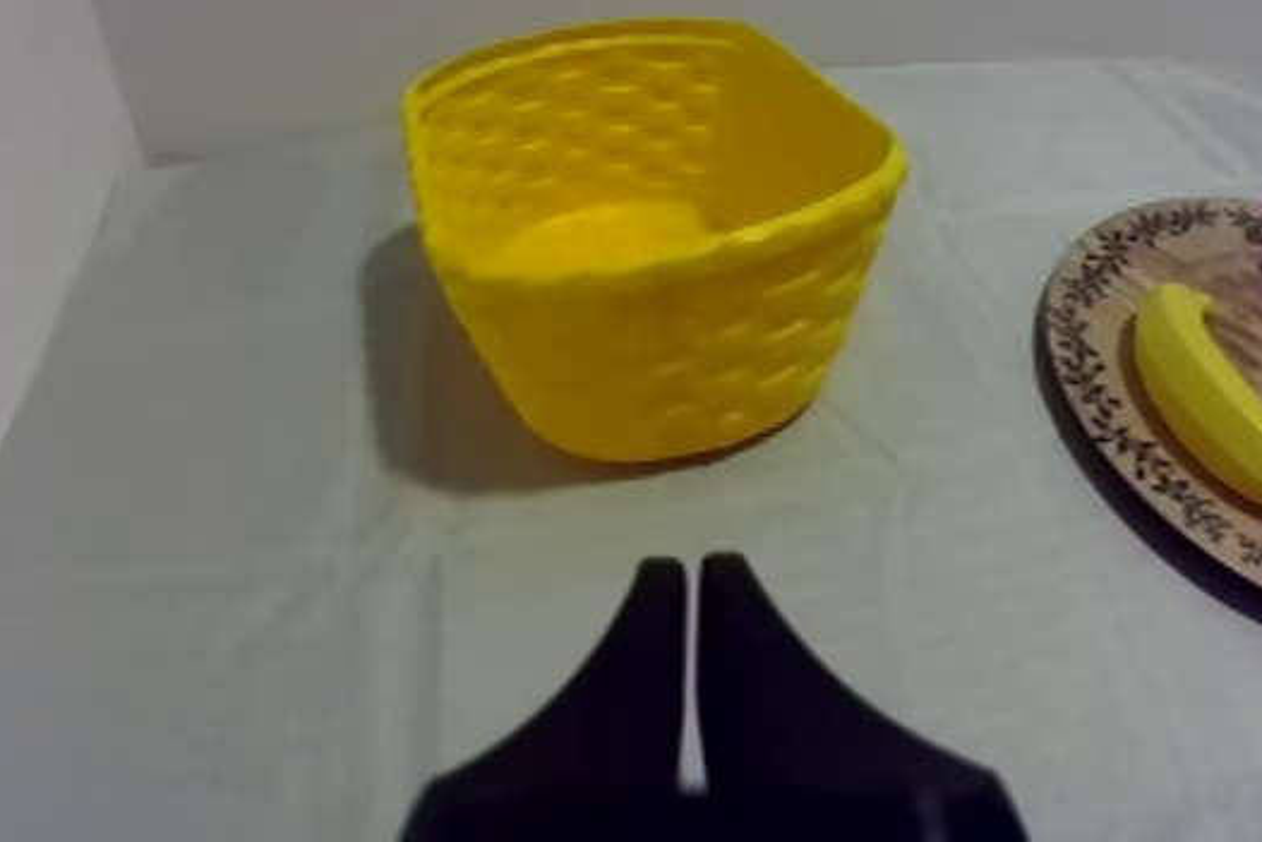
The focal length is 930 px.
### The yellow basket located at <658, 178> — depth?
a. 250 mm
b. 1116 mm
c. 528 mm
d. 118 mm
c. 528 mm

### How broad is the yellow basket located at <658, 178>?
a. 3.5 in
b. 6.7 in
b. 6.7 in

